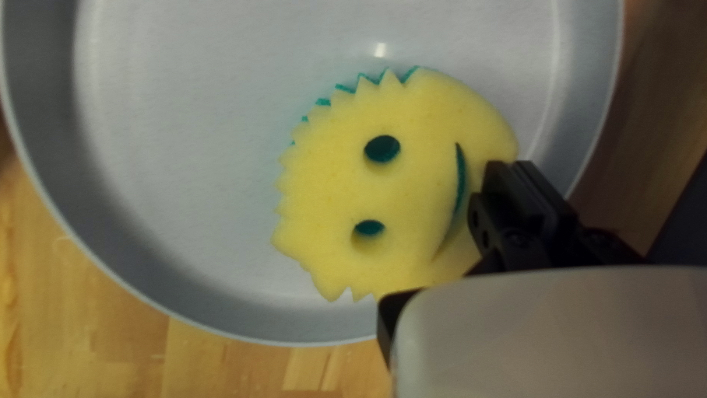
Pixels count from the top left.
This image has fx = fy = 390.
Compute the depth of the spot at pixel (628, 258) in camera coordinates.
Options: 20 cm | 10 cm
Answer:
10 cm
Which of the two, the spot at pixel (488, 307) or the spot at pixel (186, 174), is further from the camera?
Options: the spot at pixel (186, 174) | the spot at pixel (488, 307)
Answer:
the spot at pixel (186, 174)
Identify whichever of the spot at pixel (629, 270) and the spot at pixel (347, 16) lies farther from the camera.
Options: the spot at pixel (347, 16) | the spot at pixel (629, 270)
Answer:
the spot at pixel (347, 16)
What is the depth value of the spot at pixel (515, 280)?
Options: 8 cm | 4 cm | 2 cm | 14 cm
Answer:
8 cm
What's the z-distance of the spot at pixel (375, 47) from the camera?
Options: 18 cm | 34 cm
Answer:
18 cm
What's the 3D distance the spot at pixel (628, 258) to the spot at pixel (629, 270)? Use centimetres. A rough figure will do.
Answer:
3 cm
